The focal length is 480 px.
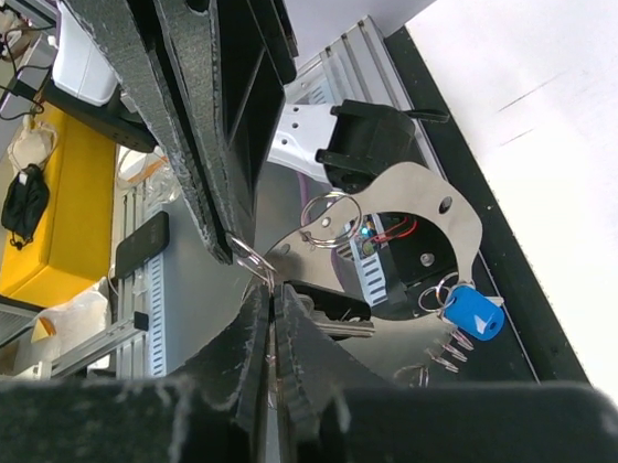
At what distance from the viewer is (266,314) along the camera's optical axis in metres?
0.114

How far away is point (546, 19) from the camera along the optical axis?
519 mm

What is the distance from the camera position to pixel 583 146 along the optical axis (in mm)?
449

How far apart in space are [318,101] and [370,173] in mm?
298

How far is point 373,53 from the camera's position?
66.0 cm

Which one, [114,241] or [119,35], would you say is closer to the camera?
[119,35]

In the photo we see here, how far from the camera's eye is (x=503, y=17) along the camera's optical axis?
1.814 ft

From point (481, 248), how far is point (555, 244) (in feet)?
0.211

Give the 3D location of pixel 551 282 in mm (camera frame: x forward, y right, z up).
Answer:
(422, 207, -44)

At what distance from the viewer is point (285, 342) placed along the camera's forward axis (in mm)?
96

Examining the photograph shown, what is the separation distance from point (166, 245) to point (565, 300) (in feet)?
1.922

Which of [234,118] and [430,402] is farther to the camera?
[234,118]

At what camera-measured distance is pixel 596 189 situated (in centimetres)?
42.9

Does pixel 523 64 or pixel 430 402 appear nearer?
pixel 430 402

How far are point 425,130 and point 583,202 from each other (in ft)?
0.623

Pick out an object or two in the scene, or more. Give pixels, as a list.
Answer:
- keyring (254,261)
- silver mounting plate (409,203)
- blue-headed key (473,311)
- black-headed key (343,326)

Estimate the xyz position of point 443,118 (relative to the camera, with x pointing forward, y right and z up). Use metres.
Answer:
(0.542, 0.148, 0.126)

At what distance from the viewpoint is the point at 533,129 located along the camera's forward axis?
1.583ft
